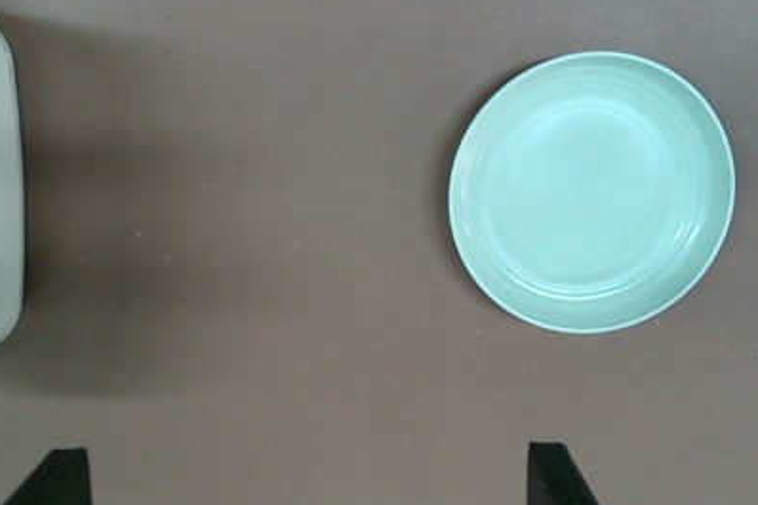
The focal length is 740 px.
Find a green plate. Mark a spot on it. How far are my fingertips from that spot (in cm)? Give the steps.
Where the fingertips would meet: pixel (314, 462), depth ≈ 16.4 cm
Green plate: pixel (593, 174), depth ≈ 52.2 cm
Forward = object depth - fingertip depth = 52.2 - 16.4 = 35.8 cm
Right of the fingertips ≈ 17.5 cm
Down from the fingertips ≈ -6.9 cm
Distance = √(forward² + right² + down²) = √(35.8² + 17.5² + (-6.9)²) = 40.4 cm
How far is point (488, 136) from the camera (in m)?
0.51
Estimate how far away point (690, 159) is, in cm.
51.6
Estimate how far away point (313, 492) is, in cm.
57.6
